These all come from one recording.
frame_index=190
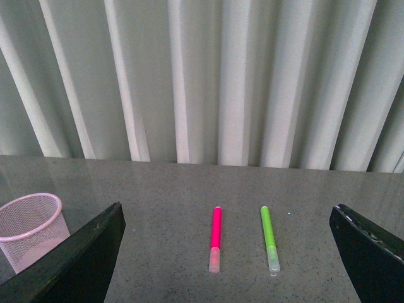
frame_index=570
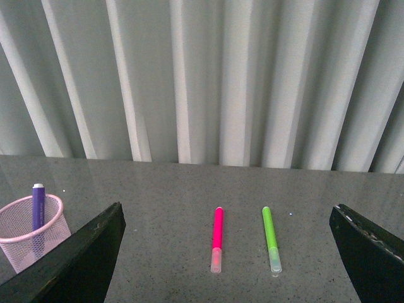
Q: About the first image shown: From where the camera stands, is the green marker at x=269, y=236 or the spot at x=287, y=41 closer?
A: Should be the green marker at x=269, y=236.
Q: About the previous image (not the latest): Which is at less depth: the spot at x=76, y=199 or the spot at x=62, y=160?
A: The spot at x=76, y=199 sits closer.
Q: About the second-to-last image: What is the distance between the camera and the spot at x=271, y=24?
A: Around 51.1 centimetres.
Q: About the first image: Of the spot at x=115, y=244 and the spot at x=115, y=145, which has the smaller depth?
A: The spot at x=115, y=244 is closer to the camera.
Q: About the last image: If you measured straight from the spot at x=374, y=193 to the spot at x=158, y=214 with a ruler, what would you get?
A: 46.5 centimetres
